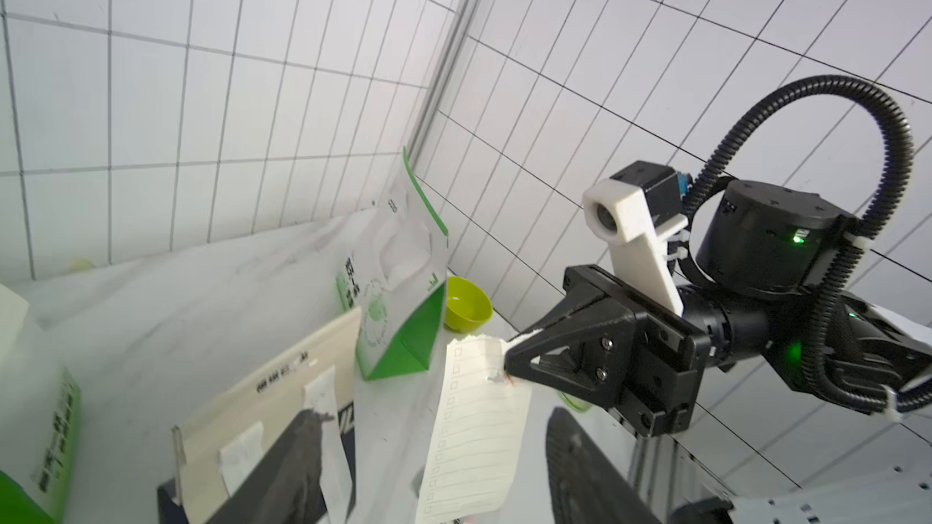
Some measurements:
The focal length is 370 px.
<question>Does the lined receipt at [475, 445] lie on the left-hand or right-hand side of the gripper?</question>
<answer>Right.</answer>
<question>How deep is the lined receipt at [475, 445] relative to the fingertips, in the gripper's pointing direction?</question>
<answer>Roughly 9.0 cm.</answer>
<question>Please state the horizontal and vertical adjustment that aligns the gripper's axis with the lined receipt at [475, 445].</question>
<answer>Right: 3.2 cm; down: 14.7 cm.</answer>
